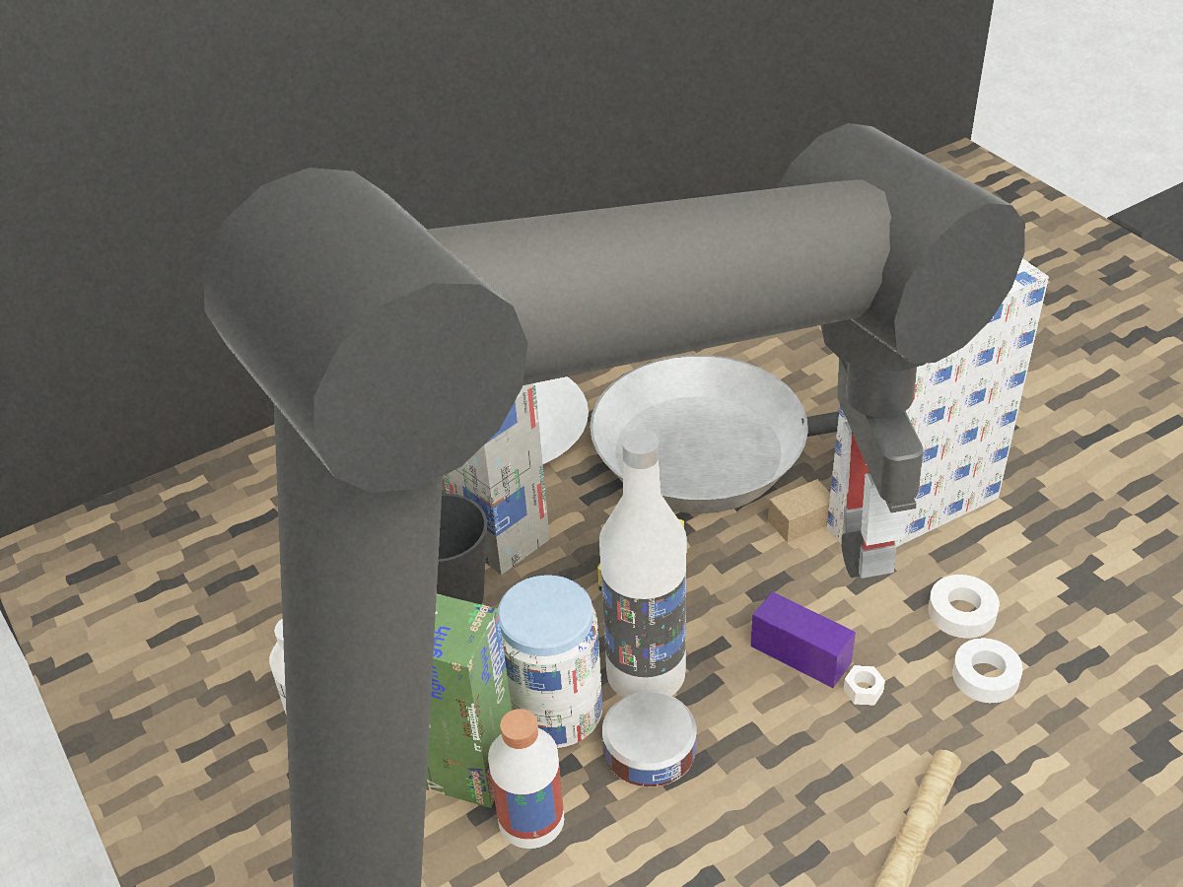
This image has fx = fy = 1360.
[INFO] straight-line distance the nut located at x=866, y=677 to the jar located at x=553, y=655: 0.32 meters.
[INFO] closest to lens, the nut located at x=866, y=677 or the bottle located at x=525, y=782: The bottle.
[INFO] measured depth of the can located at x=649, y=739: 1.21 meters.
[INFO] camera-to-jar located at x=553, y=655 distance: 1.16 meters.
